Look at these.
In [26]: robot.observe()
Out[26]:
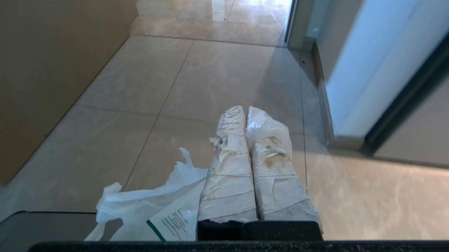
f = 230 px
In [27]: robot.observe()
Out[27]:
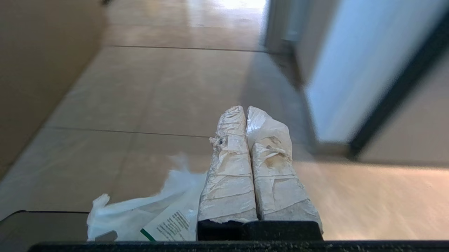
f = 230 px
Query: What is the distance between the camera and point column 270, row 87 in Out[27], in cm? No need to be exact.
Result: approx. 112 cm
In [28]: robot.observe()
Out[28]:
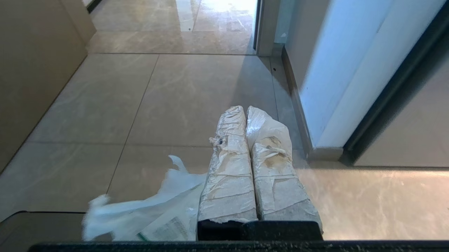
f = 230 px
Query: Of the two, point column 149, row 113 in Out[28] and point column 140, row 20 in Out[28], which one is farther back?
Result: point column 140, row 20 in Out[28]
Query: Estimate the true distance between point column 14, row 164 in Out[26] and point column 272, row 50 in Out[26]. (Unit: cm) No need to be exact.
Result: approx. 129 cm
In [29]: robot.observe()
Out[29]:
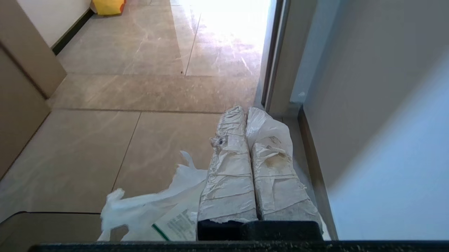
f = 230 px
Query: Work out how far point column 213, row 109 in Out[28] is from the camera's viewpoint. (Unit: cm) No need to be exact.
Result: approx. 103 cm
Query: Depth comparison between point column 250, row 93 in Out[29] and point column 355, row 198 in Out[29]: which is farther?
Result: point column 250, row 93 in Out[29]
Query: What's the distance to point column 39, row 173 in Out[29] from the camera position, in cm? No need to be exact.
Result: approx. 84 cm
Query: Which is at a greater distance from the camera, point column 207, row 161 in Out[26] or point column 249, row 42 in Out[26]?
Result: point column 249, row 42 in Out[26]
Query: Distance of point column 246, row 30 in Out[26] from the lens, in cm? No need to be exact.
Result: approx. 147 cm
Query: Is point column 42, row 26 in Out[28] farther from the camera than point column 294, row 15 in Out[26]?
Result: no
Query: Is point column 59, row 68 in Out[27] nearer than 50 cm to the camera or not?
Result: no
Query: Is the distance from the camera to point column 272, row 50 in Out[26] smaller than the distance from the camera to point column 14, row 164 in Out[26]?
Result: no
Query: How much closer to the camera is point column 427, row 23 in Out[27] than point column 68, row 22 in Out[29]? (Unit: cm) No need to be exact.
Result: 94 cm
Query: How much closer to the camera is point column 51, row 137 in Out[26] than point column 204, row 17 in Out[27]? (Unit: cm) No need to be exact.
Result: 67 cm
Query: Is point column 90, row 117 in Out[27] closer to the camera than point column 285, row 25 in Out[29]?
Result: no
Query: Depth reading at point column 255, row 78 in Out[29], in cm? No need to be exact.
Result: approx. 117 cm
